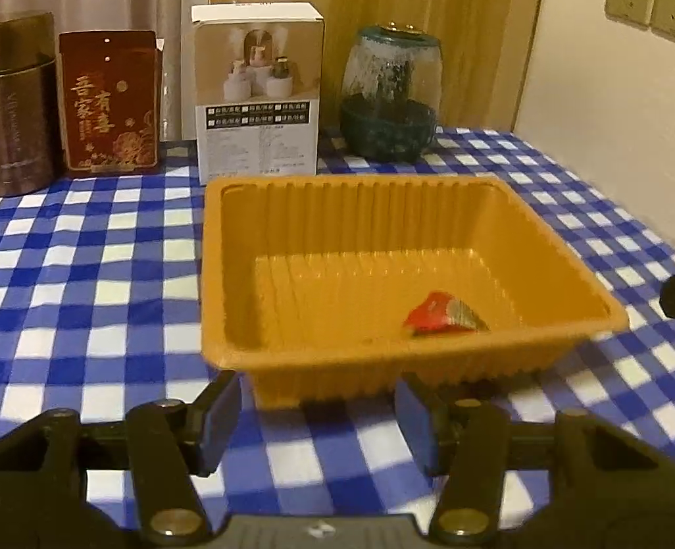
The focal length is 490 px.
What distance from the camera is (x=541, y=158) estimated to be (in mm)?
702

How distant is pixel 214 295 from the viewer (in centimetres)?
27.5

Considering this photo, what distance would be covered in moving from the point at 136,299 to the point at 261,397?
0.140 meters

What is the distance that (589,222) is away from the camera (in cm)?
54.8

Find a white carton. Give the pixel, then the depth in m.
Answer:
[258,89], 0.478 m

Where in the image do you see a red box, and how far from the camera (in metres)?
(108, 103), 0.461 metres

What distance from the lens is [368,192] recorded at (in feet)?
1.382

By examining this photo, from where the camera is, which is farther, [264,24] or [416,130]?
[416,130]

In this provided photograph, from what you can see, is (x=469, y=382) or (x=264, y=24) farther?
(x=264, y=24)

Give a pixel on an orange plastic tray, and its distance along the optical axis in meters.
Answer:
(550, 234), 0.376 meters

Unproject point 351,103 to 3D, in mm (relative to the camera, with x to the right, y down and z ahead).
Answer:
(18, -212, 585)

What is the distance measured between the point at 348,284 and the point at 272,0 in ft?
1.281

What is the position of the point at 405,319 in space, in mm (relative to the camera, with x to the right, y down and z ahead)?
(48, 32, 345)

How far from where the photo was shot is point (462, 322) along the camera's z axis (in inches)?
13.08

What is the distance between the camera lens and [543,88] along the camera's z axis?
0.707 m

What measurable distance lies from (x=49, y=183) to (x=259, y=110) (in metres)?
0.254

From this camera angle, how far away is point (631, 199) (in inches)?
22.89

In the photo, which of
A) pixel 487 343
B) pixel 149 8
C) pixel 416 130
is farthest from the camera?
pixel 149 8

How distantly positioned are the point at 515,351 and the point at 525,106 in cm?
59.7

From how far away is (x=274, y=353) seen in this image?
0.799ft

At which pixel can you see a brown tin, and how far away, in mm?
(9, 103), 403 mm

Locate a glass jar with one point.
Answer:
(391, 93)
